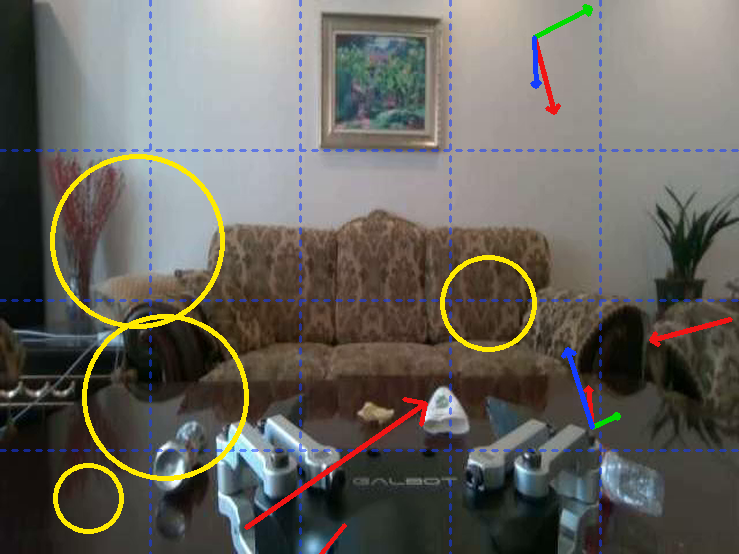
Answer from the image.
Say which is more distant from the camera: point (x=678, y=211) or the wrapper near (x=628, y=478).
point (x=678, y=211)
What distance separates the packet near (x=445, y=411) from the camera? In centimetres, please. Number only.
84
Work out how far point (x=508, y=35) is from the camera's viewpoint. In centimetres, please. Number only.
258
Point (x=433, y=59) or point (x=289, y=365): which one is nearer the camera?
point (x=289, y=365)
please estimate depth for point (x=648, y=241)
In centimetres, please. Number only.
264
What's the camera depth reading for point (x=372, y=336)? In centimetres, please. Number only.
215
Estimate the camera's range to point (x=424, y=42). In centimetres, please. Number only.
253
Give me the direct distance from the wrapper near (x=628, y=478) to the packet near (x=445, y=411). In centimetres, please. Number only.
36
